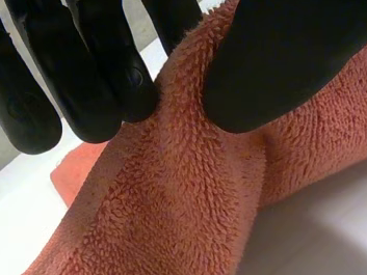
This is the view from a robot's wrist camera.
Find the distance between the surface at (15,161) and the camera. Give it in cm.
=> 63.5 centimeters.
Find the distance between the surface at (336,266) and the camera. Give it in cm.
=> 16.3 centimeters.
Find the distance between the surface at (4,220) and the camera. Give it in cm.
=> 44.5 centimeters.
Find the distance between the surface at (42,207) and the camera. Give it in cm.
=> 40.8 centimeters.
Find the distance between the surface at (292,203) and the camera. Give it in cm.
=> 19.9 centimeters.
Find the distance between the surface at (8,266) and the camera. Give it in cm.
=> 34.6 centimeters.
